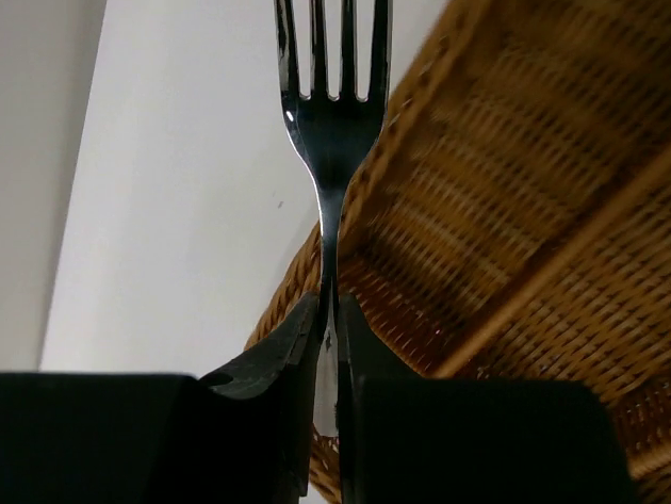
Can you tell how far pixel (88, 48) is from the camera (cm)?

40.1 cm or so.

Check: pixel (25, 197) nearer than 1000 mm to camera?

yes

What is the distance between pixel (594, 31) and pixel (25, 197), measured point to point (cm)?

Somewhere around 53.3 cm.

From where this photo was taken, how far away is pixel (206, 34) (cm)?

32.2 cm, roughly.

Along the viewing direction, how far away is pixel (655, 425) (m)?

It's roughly 0.186 m from the lens.

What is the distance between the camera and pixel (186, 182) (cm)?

The depth is 37.4 cm.

